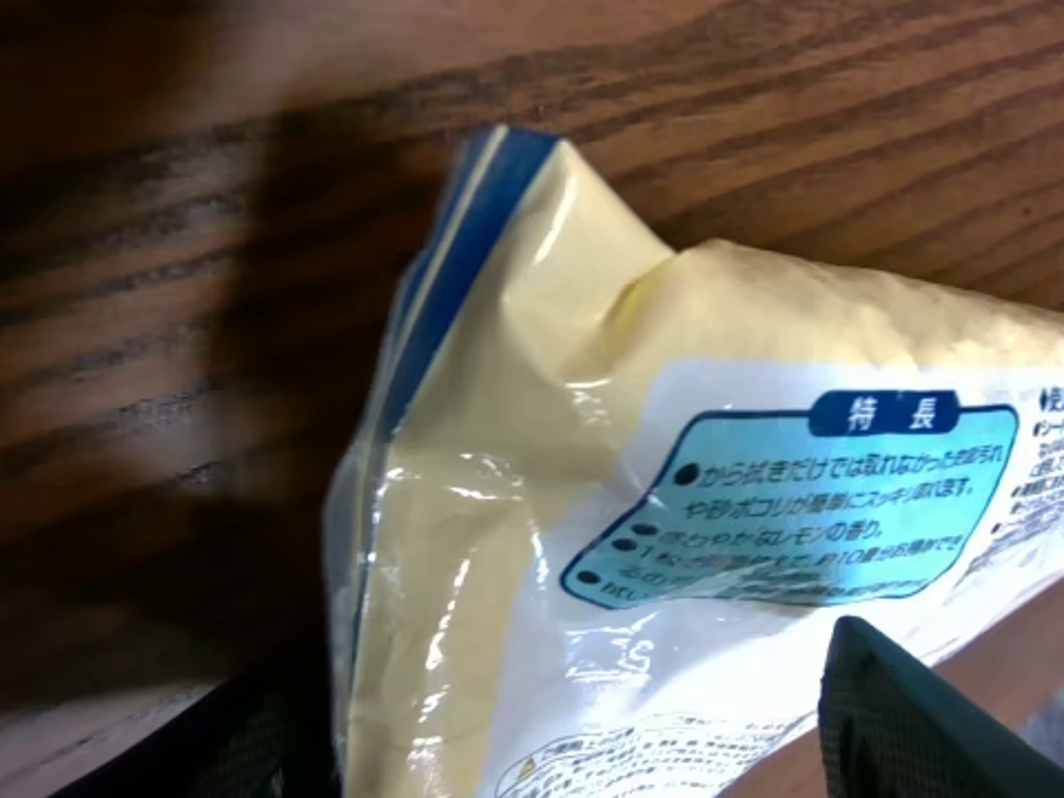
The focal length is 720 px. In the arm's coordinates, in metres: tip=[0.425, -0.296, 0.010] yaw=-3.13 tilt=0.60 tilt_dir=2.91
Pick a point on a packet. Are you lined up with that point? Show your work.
Packet: at (714, 444)
Going straight down, the gripper lands at: (495, 569)
Offset right in the image ≈ 0.012 m
Offset up in the image ≈ 0.036 m
Image right, in the arm's axes = (cos(yaw), sin(yaw)) = (cos(-3.13), sin(-3.13)) = (-1.000, -0.012)
Image up, in the arm's axes = (-sin(yaw), cos(yaw)) = (0.012, -1.000)
Move = offset right * image right + offset up * image up = 0.012 * (-1.000, -0.012) + 0.036 * (0.012, -1.000) = (-0.012, -0.036) m
Target = tip + move = (0.425, -0.296) + (-0.012, -0.036) = (0.413, -0.332) m
Length of the move = sqrt((-0.012)^2 + (-0.036)^2) = 0.038 m
Lined up (within 0.02 m)? 0.038 >= 0.02, so no
